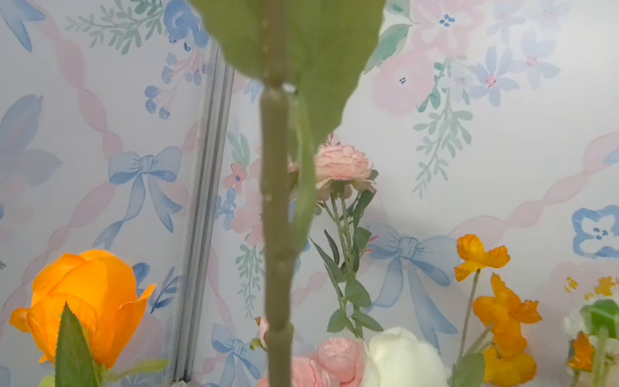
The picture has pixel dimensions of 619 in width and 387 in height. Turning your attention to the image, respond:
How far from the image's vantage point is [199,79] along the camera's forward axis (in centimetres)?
83.3

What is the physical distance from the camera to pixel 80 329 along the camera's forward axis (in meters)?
0.23

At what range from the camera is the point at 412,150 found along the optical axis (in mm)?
660

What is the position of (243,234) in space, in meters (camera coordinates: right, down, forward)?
(-0.126, 0.069, 0.861)

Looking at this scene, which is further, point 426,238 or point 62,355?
point 426,238

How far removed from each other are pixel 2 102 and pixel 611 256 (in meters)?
0.75

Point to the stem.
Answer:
(277, 261)

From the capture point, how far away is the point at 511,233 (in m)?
0.59

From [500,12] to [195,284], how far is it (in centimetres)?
68.4

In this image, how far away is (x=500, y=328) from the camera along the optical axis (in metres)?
0.41

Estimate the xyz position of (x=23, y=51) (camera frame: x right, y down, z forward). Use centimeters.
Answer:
(-37.6, -17.4, 58.5)

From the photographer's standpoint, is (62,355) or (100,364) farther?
(100,364)

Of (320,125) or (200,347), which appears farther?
(200,347)

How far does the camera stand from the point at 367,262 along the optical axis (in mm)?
712

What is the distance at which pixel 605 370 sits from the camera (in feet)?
0.99

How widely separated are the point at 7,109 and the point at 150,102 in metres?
0.22

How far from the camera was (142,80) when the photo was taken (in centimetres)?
74.0

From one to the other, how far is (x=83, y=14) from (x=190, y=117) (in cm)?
25.0
